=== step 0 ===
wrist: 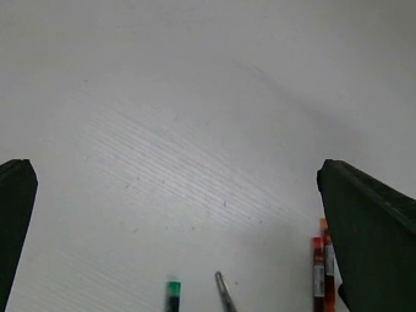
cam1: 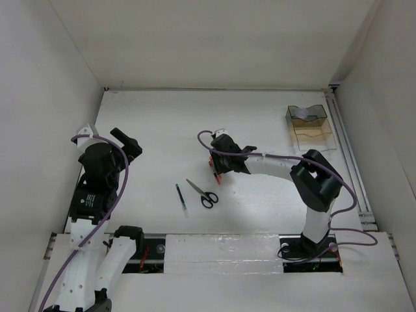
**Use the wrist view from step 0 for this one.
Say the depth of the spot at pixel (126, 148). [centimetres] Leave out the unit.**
41.9

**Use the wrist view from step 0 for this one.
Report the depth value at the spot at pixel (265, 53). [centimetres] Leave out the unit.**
50.9

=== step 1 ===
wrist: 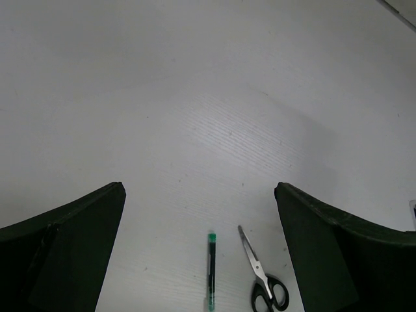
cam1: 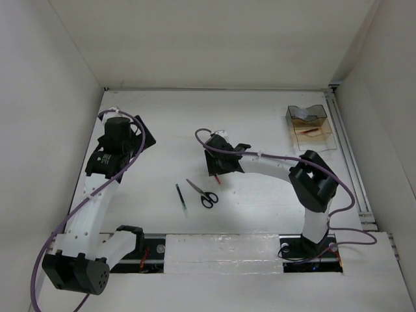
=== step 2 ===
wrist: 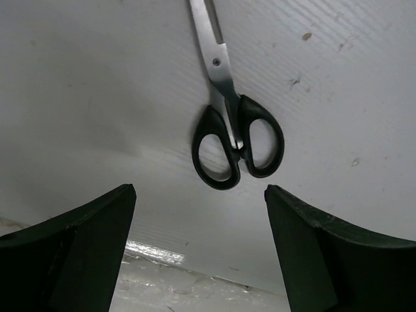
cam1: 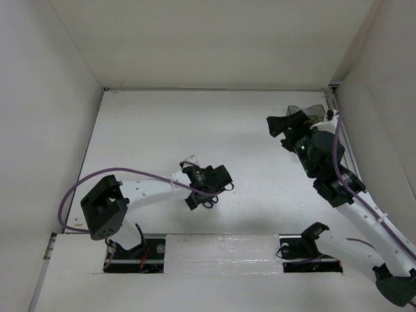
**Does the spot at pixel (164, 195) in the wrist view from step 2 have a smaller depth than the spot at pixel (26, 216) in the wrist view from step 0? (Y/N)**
N

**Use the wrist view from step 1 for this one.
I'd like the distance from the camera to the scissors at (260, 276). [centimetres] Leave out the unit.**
39.5

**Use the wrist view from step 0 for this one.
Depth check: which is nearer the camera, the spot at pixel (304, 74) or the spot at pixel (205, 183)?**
spot at pixel (205, 183)

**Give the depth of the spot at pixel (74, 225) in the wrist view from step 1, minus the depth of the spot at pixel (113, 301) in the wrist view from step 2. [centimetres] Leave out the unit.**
-13.6

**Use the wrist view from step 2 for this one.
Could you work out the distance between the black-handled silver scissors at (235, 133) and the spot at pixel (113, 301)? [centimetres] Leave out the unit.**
19.0

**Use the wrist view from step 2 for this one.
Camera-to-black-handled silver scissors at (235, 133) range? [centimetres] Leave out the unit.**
16.9

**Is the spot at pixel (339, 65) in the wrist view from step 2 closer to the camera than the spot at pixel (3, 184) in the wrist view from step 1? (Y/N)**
Y

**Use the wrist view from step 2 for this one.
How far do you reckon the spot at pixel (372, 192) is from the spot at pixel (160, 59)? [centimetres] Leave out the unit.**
20.4

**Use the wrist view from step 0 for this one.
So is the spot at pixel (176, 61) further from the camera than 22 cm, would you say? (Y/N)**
Y

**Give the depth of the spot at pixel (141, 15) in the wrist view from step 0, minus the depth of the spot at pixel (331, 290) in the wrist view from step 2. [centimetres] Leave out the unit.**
37.6

